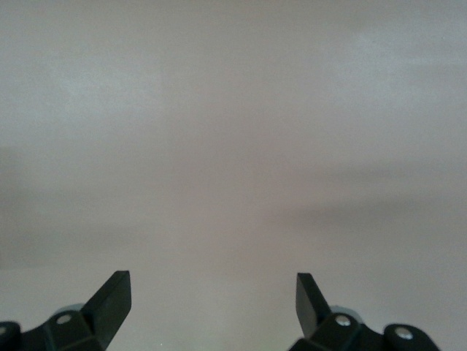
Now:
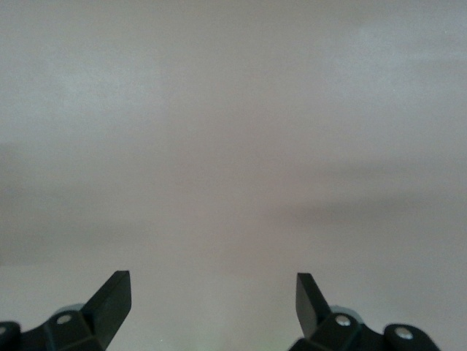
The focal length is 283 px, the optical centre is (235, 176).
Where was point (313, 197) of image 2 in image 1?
[313, 201]
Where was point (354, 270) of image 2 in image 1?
[355, 273]
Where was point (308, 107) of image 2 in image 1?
[308, 111]
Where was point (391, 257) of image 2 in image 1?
[391, 260]
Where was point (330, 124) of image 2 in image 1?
[330, 128]
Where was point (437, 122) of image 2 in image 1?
[436, 126]
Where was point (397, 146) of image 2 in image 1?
[396, 150]
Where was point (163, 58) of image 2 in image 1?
[165, 62]
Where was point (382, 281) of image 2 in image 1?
[382, 285]
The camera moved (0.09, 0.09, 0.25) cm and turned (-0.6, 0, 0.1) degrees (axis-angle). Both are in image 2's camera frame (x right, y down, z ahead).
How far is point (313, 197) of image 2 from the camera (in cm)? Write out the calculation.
In image 1: (313, 201)
Lens distortion: small
Without the rotation = (313, 201) rotated by (0.6, 0, -0.1) degrees = (313, 198)
Shift in y = 198 - 197 = 1 px, too small to triangulate
Depth ≈ 55.9 cm
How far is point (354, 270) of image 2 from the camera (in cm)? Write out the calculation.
In image 1: (355, 273)
Lens distortion: small
Without the rotation = (355, 273) rotated by (0.6, 0, -0.1) degrees = (355, 269)
Shift in x = 355 - 354 = 1 px, too small to triangulate
Depth ≈ 59.3 cm
